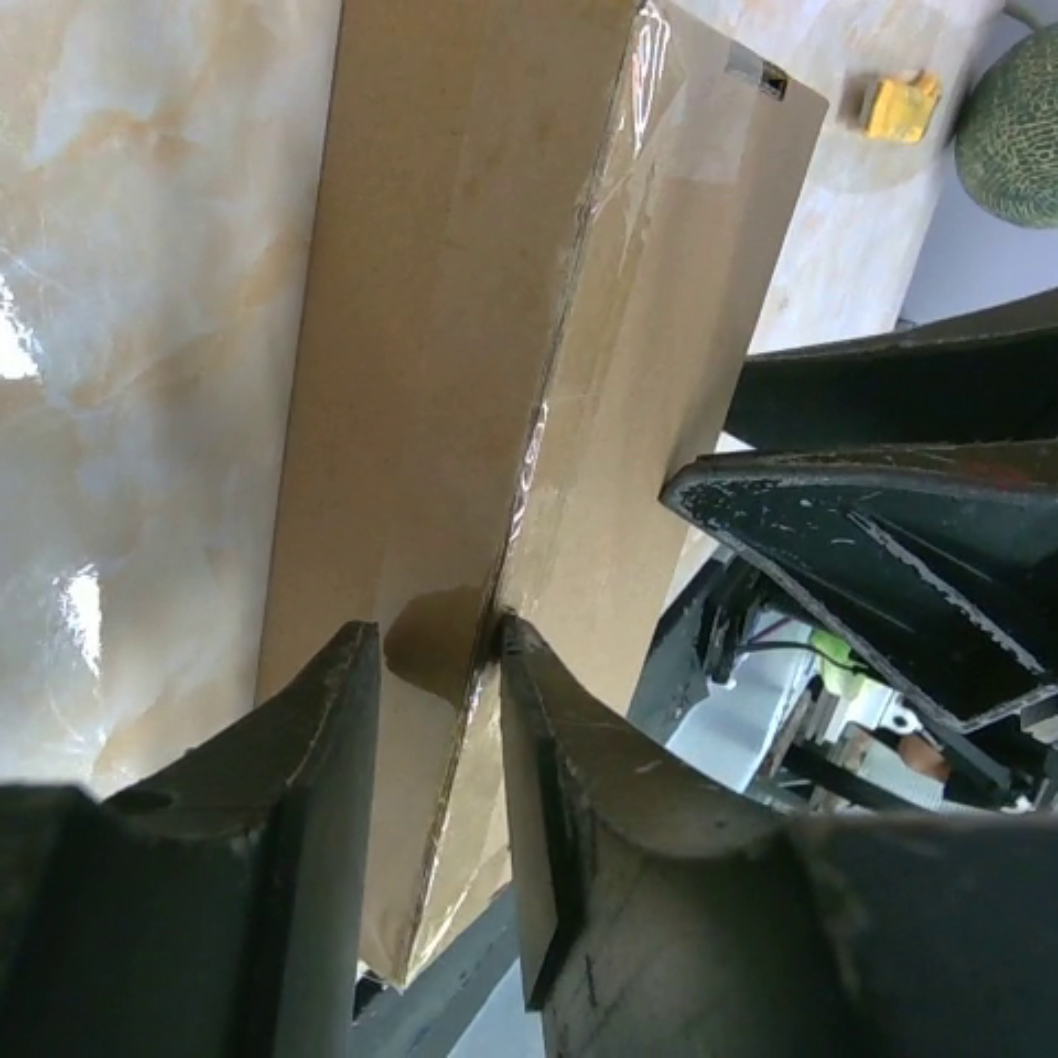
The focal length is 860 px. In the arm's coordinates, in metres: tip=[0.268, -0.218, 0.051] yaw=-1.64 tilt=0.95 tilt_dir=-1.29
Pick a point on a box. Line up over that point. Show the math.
Box: at (441, 331)
Where the gripper would land: (435, 641)
Error right in the image ~ 0.012 m
Error up in the image ~ 0.051 m
Image right, in the arm's axes = (cos(yaw), sin(yaw)) = (cos(-1.64), sin(-1.64)) = (-0.069, -0.998)
Image up, in the arm's axes = (-sin(yaw), cos(yaw)) = (0.998, -0.069)
Move = error right * image right + error up * image up = 0.012 * (-0.069, -0.998) + 0.051 * (0.998, -0.069) = (0.050, -0.015) m
Target = tip + move = (0.268, -0.218) + (0.050, -0.015) = (0.318, -0.233) m
Length of the move = sqrt(0.050**2 + (-0.015)**2) = 0.052 m
Lined up before the move (within 0.02 m)? 0.052 >= 0.02, so no
